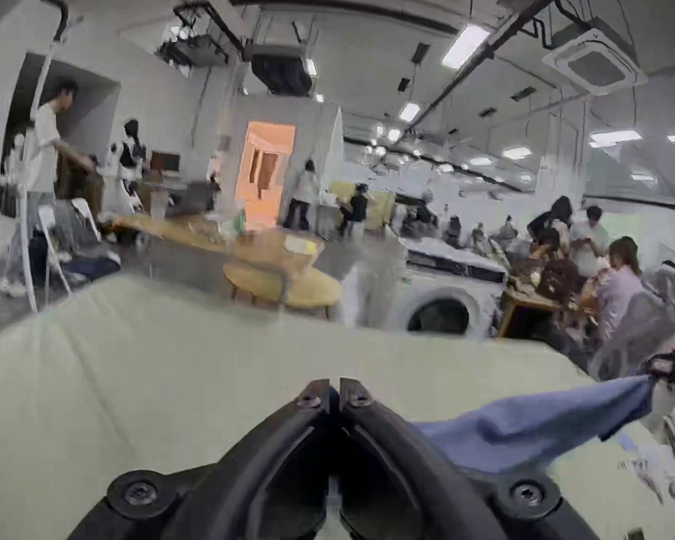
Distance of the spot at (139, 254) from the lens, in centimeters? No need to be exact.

Maybe 255 centimeters.

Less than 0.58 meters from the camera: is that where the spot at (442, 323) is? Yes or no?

no

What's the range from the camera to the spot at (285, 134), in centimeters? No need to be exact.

About 543 centimeters from the camera.

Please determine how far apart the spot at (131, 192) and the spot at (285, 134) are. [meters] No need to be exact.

Looks like 3.75 meters.

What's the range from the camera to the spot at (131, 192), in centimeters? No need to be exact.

The spot at (131, 192) sits about 260 centimeters away.

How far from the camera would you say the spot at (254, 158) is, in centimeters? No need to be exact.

Roughly 560 centimeters from the viewpoint.

